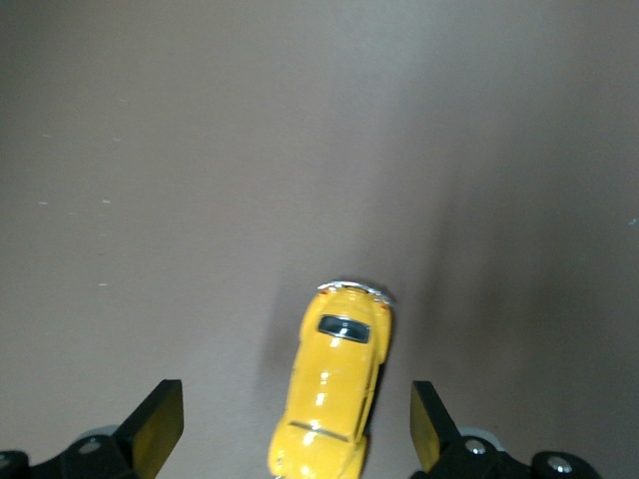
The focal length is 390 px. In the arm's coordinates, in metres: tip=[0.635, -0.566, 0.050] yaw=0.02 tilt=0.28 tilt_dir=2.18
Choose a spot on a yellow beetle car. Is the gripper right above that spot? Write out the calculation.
Yellow beetle car: at (318, 443)
Going straight down, the gripper lands at: (309, 378)
Gap right in the picture ≈ 0.003 m
Gap up in the picture ≈ -0.030 m
Picture right, in the arm's axes = (cos(yaw), sin(yaw)) = (cos(0.02), sin(0.02)) = (1.000, 0.020)
Picture up, in the arm's axes = (-sin(yaw), cos(yaw)) = (-0.020, 1.000)
Move = gap right · picture right + gap up · picture up = 0.003 · (1.000, 0.020) + (-0.030) · (-0.020, 1.000) = (0.004, -0.030) m
Target = tip + move = (0.635, -0.566) + (0.004, -0.030) = (0.639, -0.596) m
Length of the move = √(0.004² + (-0.030)²) = 0.030 m
Lined up (within 0.02 m)? 0.030 ≥ 0.02, so no
